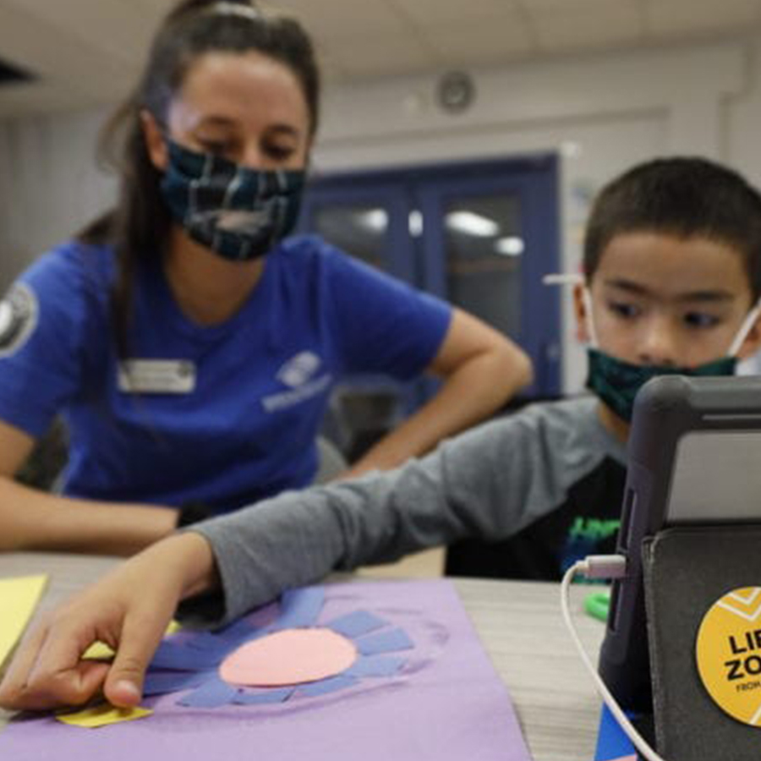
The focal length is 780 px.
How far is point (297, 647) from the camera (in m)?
0.50
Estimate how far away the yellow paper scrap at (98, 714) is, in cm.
43.8
